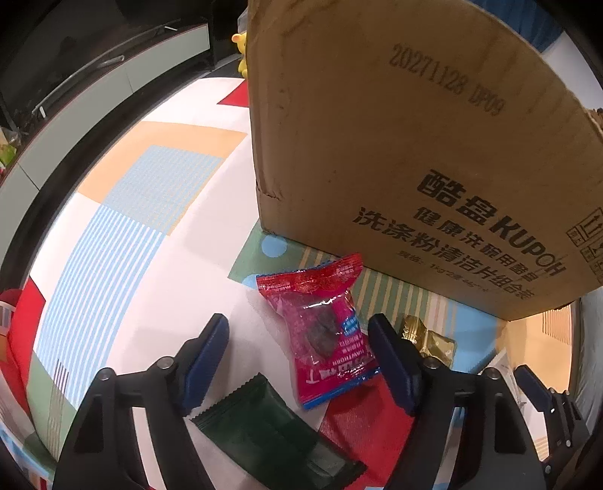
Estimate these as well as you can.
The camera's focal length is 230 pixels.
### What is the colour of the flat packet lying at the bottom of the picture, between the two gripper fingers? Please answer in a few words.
Dark green

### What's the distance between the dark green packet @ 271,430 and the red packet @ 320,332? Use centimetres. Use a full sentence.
As the crow flies, the dark green packet @ 271,430 to the red packet @ 320,332 is 6.3 centimetres.

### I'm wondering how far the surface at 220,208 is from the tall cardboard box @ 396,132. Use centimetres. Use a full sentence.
The segment joining the tall cardboard box @ 396,132 and the surface at 220,208 has a length of 13.9 centimetres.

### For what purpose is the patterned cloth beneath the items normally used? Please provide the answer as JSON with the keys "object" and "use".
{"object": "tablecloth", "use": "covering and protecting a table"}

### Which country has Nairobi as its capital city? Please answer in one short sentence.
Nairobi is the capital city of Kenya.

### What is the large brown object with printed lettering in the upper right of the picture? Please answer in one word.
Box

